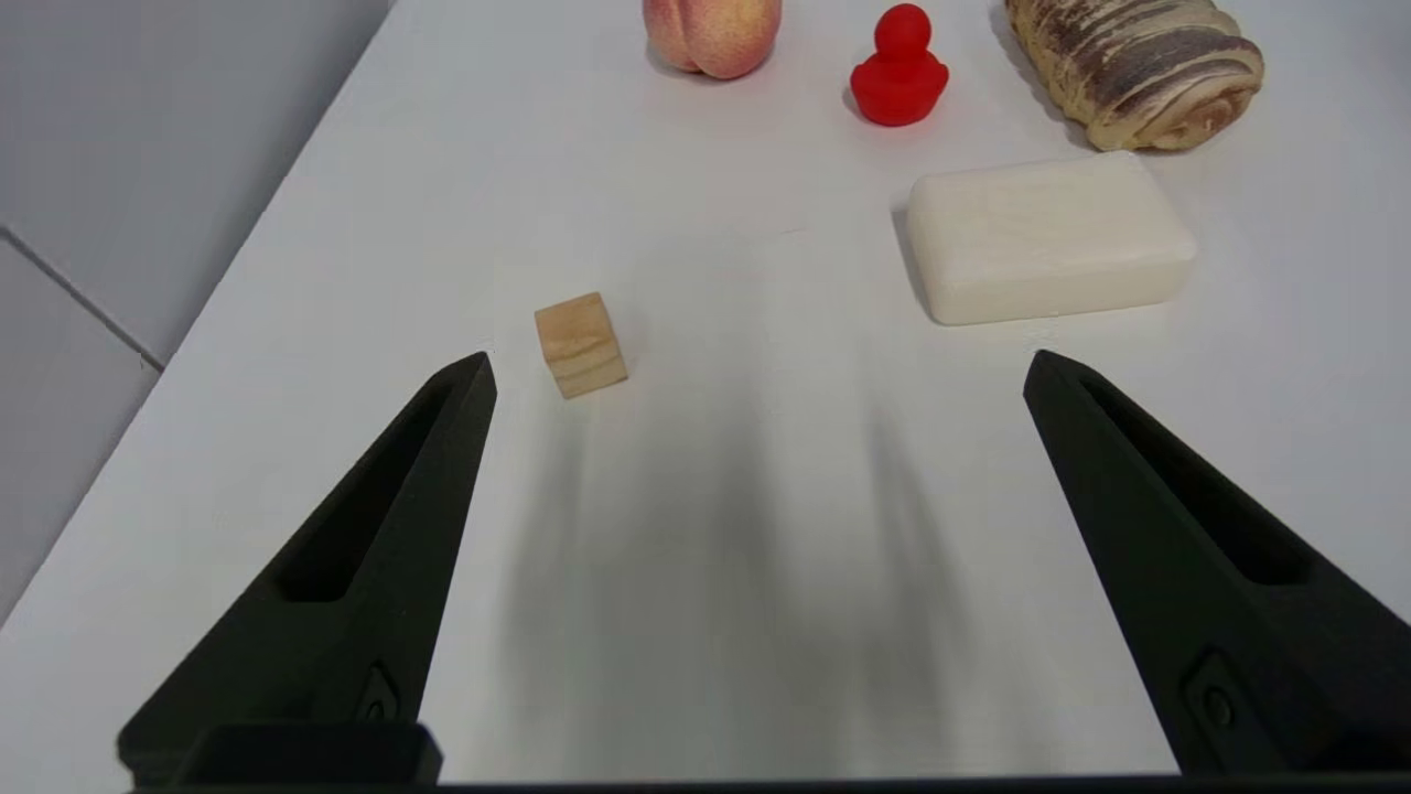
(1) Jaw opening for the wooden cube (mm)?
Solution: 26
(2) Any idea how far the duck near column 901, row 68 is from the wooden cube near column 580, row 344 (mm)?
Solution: 207
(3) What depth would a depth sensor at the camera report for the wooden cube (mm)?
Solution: 244
